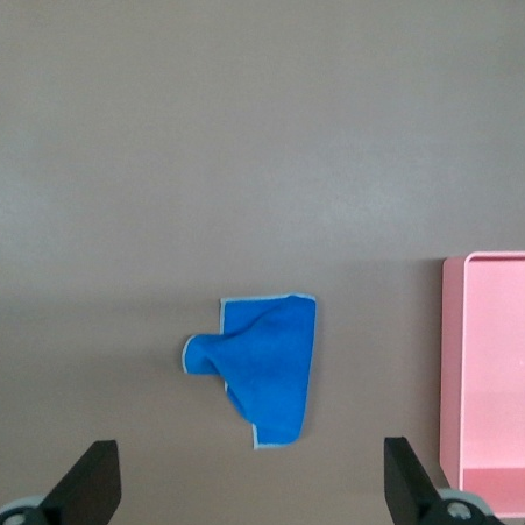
How far is the blue cloth from the end effector fingertips?
16.9 inches.
